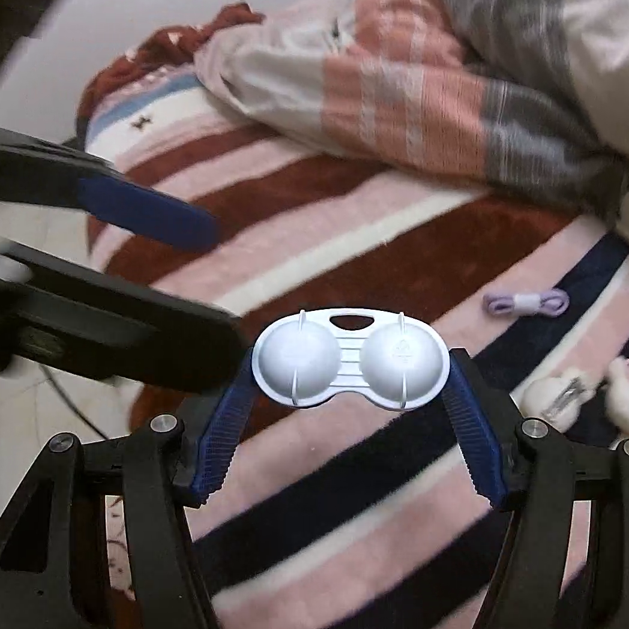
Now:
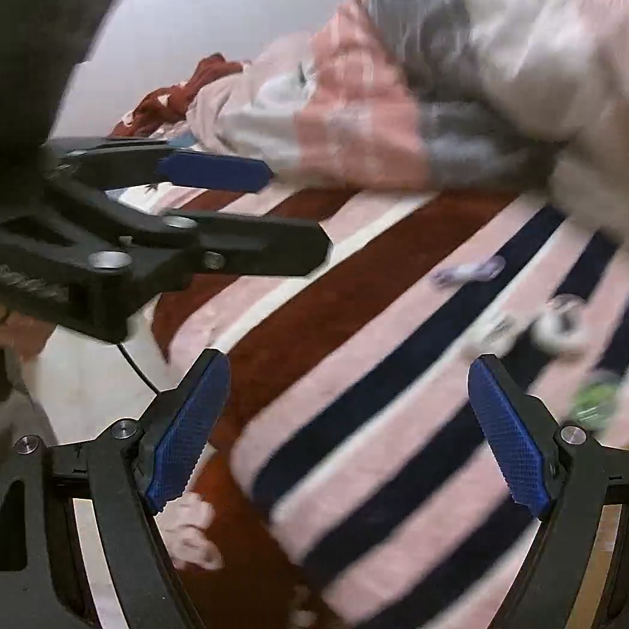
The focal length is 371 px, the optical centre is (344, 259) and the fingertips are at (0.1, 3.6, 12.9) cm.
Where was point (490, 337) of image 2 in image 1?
[559, 402]
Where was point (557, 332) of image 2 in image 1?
out of view
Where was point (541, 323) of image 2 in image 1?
[618, 389]
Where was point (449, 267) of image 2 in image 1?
[503, 291]
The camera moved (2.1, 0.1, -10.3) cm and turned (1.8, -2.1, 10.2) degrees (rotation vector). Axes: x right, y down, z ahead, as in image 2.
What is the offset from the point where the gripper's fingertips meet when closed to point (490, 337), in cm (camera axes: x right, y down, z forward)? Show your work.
Same point in image 1: (559, 402)
Lens distortion: too large to triangulate
Estimated depth ≈ 27.6 cm
Right of the camera ≈ 11.7 cm
Down from the camera ≈ 6.2 cm
Offset = (right, down, depth) − fingertips = (11.7, 6.2, 27.6) − (0.1, 3.6, 12.9) = (11.6, 2.6, 14.7) cm
Is that point where the fingertips would close? no
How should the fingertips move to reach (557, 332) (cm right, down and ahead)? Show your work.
Same point in image 1: out of view, so can't triangulate
Estimated depth ≈ 24.3 cm
Right of the camera ≈ 16.1 cm
Down from the camera ≈ 5.5 cm
Offset = (right, down, depth) − fingertips = (16.1, 5.5, 24.3) − (0.1, 3.6, 12.9) = (16.0, 1.9, 11.4) cm
Is that point where the fingertips would close? no
